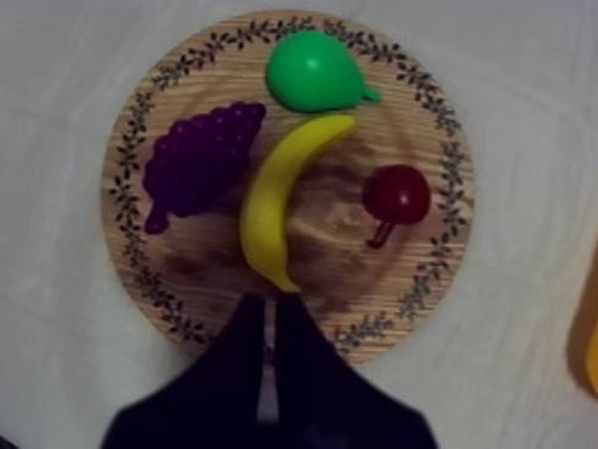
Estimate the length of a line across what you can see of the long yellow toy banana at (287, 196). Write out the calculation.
Real span ~ 12.3 cm
Edges: (261, 275), (313, 119)
Span in pixels = sqrt((313 - 261)**2 + (275 - 119)**2) = 164 px
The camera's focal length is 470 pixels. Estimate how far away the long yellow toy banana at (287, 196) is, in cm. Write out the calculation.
Depth = focal length * real span / span in pixels = 470 * 12.3 / 164 = 35.2 cm
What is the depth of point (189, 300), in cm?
36.6
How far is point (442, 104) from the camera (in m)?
0.37
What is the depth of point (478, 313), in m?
0.37
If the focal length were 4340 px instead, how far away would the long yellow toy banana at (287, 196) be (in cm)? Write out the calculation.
Depth = focal length * real span / span in pixels = 4340 * 12.3 / 164 = 325.5 cm
